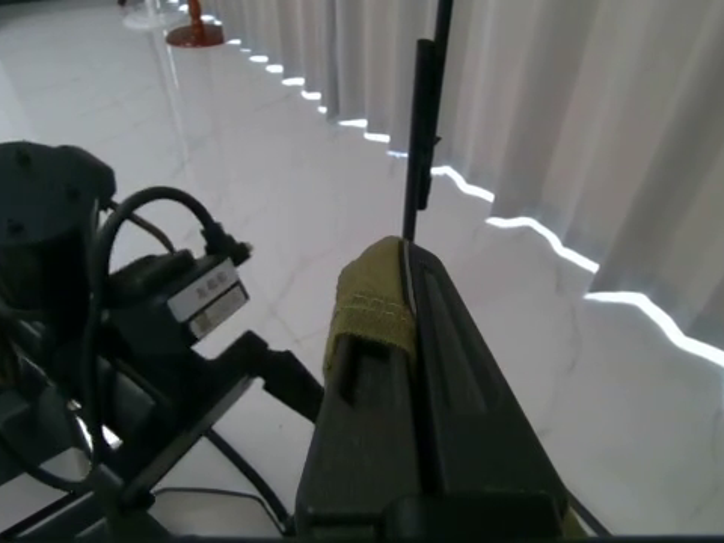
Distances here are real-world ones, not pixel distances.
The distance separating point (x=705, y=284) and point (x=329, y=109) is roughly 1.5 meters.
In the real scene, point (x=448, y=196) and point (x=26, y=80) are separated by 2.3 meters, point to point.
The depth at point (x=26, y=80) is 2.5 meters.
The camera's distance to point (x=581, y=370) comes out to 1.2 meters.
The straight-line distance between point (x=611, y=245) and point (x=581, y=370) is 0.3 meters.
